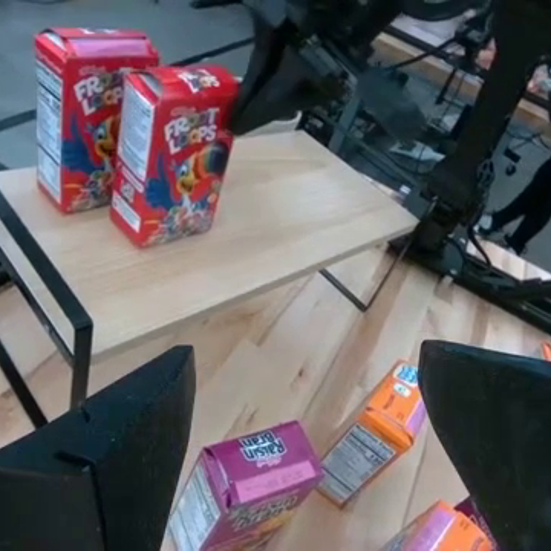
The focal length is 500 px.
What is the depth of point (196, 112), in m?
0.332
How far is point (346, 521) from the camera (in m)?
0.432
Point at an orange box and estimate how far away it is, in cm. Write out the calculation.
Pixel: (380, 430)
Opposite edges: (352, 415), (398, 455)
Size in the image = sqrt((398 - 352)**2 + (455 - 415)**2) = 61 px
Physical size ~ 4.3 cm
Distance = focal length * physical size / size in the image = 500 * 4.3 / 61 = 35.2 cm
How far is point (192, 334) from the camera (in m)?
0.536
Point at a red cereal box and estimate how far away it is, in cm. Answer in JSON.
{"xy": [179, 98], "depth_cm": 31.6}
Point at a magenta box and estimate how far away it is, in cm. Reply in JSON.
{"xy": [257, 473], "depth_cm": 30.5}
